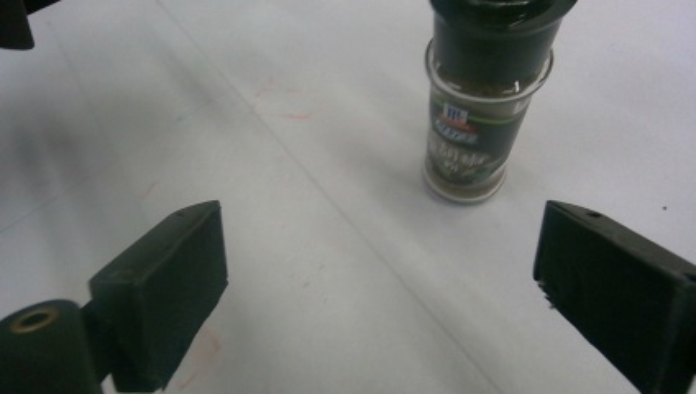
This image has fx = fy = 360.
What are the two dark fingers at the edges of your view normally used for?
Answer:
They are used for gripping and holding objects.
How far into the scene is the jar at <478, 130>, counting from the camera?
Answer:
132mm
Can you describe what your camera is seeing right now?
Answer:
I see a white surface with faint creases and a few reddish marks on it. A small container with a dark cap and a dark label stands towards the upper right. The two dark fingers of my gripper reach in from the lower left and lower right.
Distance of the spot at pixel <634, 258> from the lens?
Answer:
67mm
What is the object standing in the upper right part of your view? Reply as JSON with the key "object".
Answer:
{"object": "spice jar"}
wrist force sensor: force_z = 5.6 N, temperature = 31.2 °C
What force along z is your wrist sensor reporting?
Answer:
5.6 N
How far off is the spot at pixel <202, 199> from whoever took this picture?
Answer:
208mm
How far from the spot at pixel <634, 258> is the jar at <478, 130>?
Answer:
75mm
